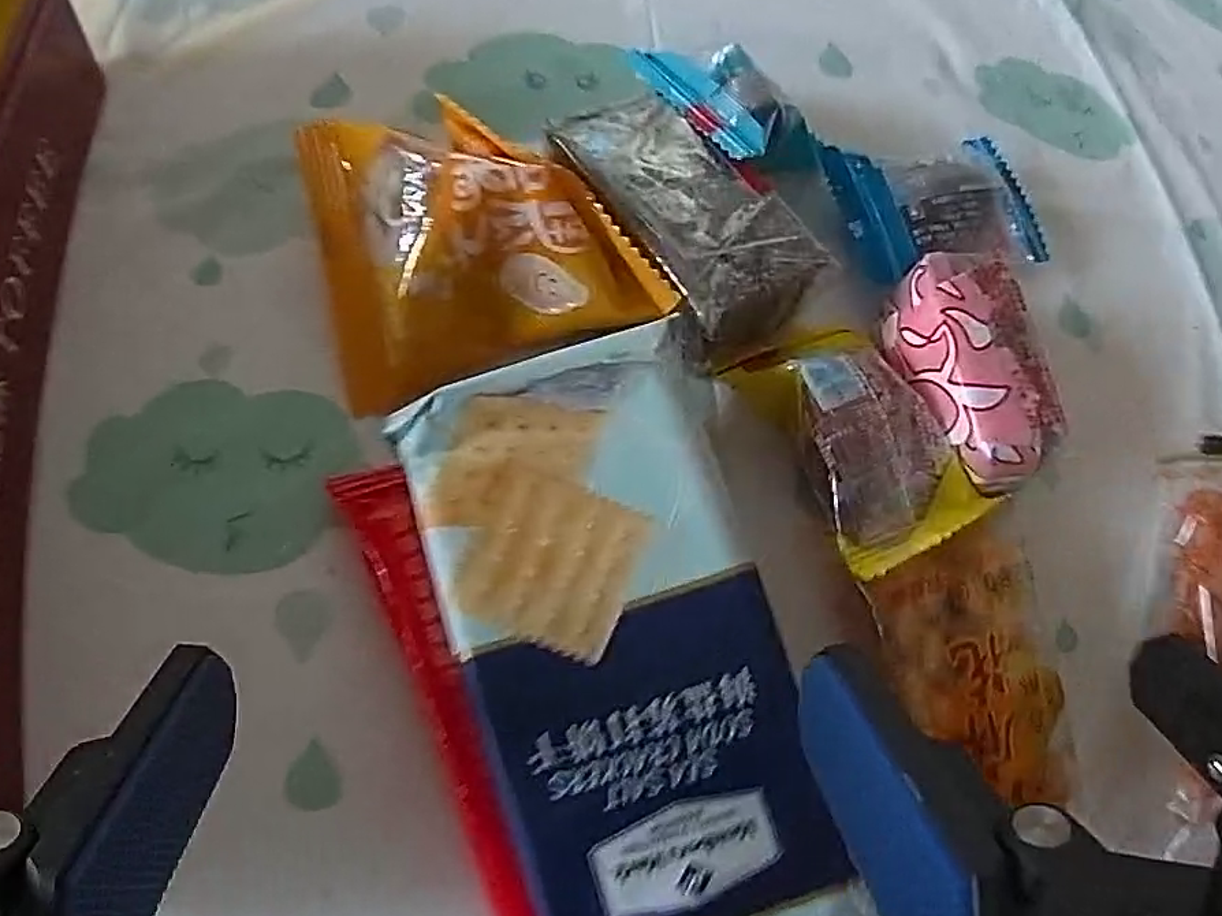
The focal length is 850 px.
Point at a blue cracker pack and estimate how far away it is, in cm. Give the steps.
Position in the image: (606, 609)
Endpoints: (471, 700), (768, 605)
Size in pixels = √((768 − 471)² + (700 − 605)²) = 312 px
Real size ≈ 5.2 cm
Depth = focal length × real size / size in pixels = 850 × 5.2 / 312 = 14.2 cm
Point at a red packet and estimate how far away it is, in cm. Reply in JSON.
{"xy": [377, 503], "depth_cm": 16.3}
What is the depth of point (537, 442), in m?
0.147
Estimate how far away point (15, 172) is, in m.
0.161
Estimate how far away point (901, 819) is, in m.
0.080
